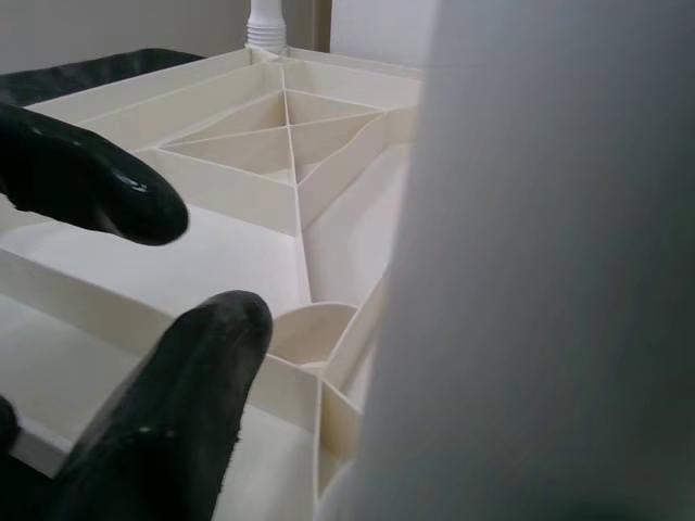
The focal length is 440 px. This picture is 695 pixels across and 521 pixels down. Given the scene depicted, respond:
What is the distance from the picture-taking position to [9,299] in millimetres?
166

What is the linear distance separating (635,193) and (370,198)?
0.19 meters

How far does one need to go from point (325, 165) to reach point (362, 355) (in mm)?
131

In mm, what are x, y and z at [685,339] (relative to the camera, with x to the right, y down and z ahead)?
(65, 16, 83)

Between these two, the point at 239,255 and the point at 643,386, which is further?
the point at 239,255

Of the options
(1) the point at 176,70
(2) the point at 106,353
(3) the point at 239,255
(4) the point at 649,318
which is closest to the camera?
(4) the point at 649,318

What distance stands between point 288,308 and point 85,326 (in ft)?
0.24

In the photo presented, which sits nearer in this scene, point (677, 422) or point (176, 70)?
point (677, 422)

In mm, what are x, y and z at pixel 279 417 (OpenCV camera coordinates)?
(-20, 49, 131)

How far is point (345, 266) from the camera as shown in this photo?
20.6 cm

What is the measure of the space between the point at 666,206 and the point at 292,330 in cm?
10.9

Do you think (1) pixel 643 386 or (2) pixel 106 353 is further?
(2) pixel 106 353

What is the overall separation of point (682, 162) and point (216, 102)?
1.160 feet

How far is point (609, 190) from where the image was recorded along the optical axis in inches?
3.56

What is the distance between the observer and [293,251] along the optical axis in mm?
213

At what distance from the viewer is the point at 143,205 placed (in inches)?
3.73

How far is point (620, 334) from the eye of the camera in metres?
0.09

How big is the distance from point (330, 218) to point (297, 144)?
0.268ft

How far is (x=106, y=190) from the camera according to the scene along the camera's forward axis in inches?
3.72

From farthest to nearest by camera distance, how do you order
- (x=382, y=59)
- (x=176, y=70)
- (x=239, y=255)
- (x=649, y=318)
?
1. (x=382, y=59)
2. (x=176, y=70)
3. (x=239, y=255)
4. (x=649, y=318)

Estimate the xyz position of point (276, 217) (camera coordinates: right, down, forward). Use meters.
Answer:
(-0.036, -0.019, 0.226)

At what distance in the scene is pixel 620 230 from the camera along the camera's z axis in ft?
0.29

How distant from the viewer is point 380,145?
32.7 cm
